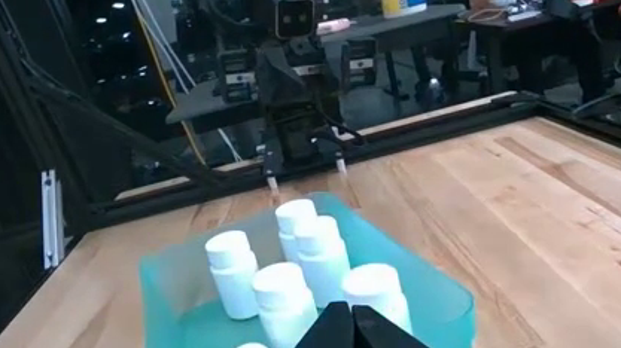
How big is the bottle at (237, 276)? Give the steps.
Actual size ≈ 7.7 cm
Edge pixels: (223, 234), (251, 317)
Size in the image = √((251 − 223)² + (317 − 234)²) = 88 px
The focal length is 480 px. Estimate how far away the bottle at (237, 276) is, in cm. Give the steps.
Distance from the camera = focal length × actual size / size in the image = 480 × 7.7 / 88 = 42.0 cm
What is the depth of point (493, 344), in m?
0.322
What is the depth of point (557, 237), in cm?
42.1
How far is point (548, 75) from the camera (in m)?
2.960
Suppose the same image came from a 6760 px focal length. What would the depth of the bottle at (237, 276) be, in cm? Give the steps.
Distance from the camera = focal length × actual size / size in the image = 6760 × 7.7 / 88 = 591.5 cm
